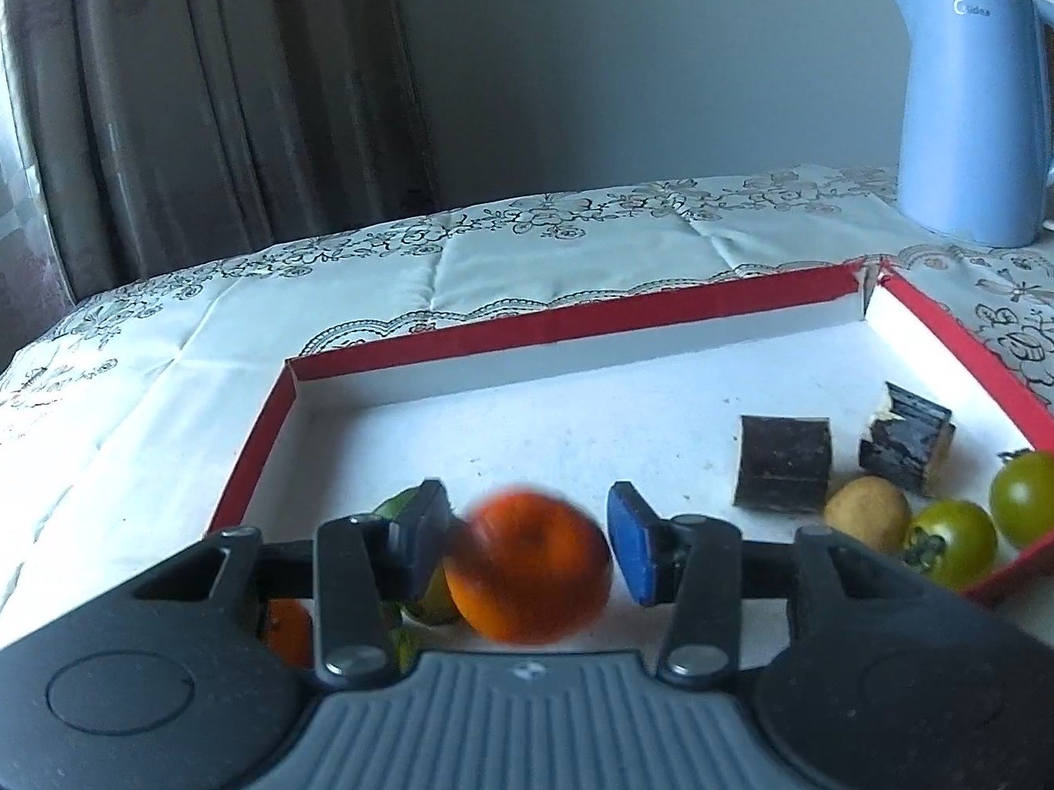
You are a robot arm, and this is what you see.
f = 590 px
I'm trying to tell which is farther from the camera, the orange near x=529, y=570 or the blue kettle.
the blue kettle
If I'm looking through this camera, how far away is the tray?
26.9 cm
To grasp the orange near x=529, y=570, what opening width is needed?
4.0 cm
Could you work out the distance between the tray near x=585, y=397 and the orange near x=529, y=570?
14.5 cm
